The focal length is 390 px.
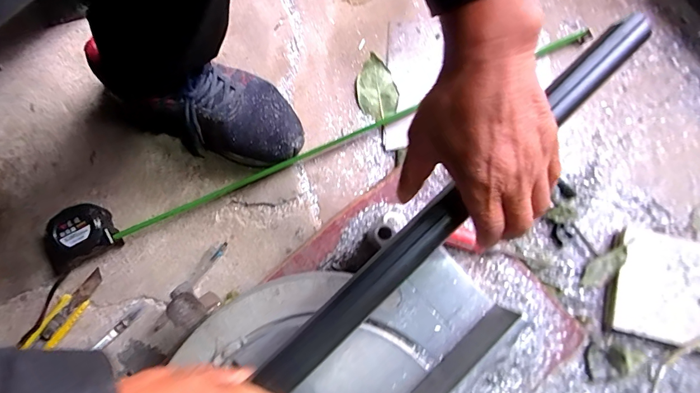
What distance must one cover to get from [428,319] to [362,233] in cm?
13.4

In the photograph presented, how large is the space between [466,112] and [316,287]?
0.25m

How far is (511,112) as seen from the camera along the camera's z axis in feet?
0.88

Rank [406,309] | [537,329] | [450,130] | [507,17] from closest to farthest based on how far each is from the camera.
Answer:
1. [507,17]
2. [450,130]
3. [406,309]
4. [537,329]

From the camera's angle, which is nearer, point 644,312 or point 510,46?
point 510,46

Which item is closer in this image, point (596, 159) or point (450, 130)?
point (450, 130)

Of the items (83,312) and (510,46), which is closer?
(510,46)

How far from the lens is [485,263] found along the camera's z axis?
48.5 centimetres

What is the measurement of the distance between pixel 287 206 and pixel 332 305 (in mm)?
180

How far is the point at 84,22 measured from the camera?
1.833ft

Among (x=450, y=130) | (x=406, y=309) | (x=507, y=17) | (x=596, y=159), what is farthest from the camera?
(x=596, y=159)

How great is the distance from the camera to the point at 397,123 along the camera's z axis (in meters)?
0.53

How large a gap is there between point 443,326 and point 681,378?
1.134 feet

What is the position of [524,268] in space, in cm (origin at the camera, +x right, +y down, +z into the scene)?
(22.2, 9.1, 48.9)

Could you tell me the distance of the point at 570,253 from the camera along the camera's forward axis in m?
0.51

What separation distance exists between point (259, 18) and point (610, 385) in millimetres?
680

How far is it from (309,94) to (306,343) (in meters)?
0.34

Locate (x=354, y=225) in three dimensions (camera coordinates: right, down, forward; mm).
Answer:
(5, 37, 487)

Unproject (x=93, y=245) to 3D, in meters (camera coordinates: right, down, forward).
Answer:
(-0.314, 0.061, 0.472)

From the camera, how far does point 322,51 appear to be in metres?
0.56

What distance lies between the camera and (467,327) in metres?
0.40

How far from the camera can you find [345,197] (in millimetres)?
527

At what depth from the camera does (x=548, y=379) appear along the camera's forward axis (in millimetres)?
468
